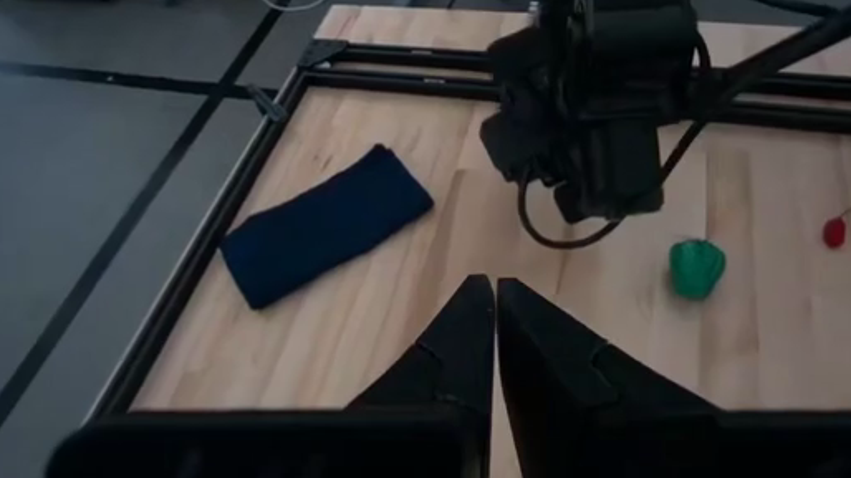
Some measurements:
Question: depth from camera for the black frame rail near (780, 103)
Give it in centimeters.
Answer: 63.5 centimeters

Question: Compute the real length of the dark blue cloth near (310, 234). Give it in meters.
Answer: 0.223 meters

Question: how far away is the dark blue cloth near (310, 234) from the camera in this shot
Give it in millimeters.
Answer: 601 millimeters

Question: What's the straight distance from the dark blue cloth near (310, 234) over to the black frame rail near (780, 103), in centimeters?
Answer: 57.4 centimeters

